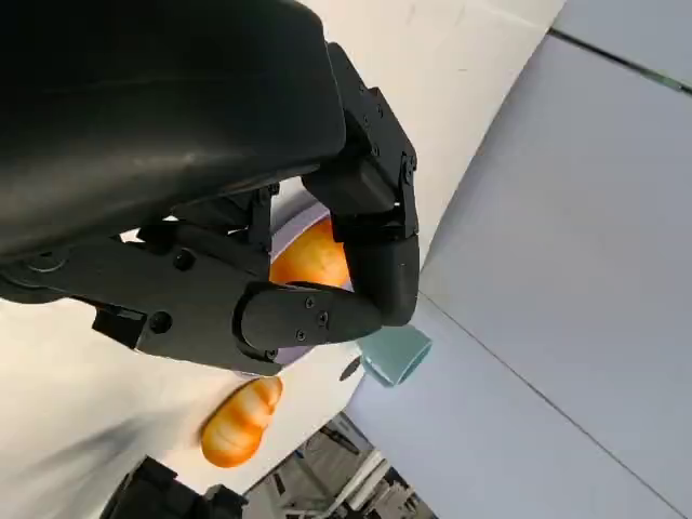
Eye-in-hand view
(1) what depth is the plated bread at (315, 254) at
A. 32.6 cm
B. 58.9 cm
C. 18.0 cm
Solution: A.
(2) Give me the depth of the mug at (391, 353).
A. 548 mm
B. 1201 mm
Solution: A.
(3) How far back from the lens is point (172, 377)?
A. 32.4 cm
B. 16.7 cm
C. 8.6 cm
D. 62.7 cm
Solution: A.
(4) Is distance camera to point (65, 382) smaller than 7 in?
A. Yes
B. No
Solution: B.
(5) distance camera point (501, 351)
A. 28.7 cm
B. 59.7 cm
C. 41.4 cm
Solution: B.
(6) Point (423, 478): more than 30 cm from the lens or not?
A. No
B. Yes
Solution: B.
